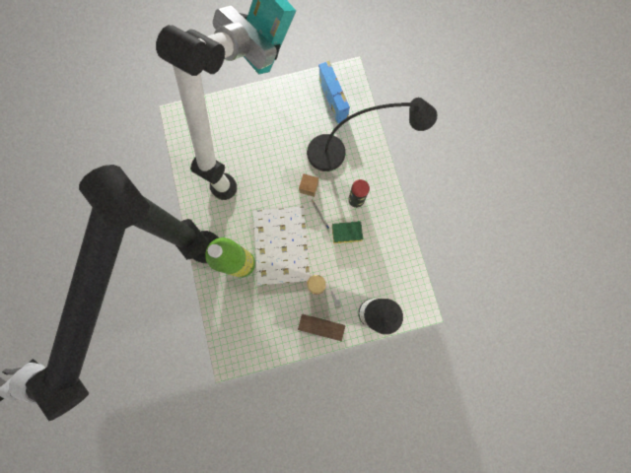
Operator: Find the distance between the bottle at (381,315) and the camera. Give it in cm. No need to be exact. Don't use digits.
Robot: eighty-eight centimetres
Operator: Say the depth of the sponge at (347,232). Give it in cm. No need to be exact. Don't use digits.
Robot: one hundred sixteen centimetres
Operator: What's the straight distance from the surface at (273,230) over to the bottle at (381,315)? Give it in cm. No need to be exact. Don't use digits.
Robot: forty-seven centimetres
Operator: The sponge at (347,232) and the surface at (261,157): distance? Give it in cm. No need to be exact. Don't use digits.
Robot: thirty-eight centimetres
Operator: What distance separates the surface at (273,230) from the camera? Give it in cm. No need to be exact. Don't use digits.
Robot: one hundred nineteen centimetres
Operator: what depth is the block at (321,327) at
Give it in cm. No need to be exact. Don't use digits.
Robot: one hundred nine centimetres
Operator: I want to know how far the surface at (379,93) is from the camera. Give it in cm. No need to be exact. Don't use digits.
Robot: two hundred twenty-eight centimetres
